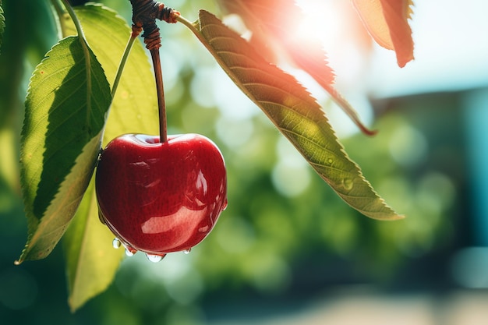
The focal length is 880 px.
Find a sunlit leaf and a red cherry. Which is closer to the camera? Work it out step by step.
Sunlit leaf: pixel (122, 119), depth ~ 19.2 cm
Red cherry: pixel (160, 190), depth ~ 16.1 cm
Comparison: 16.1 < 19.2
Closer: red cherry
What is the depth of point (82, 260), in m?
0.198
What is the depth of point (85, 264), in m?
0.198
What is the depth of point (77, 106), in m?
0.153
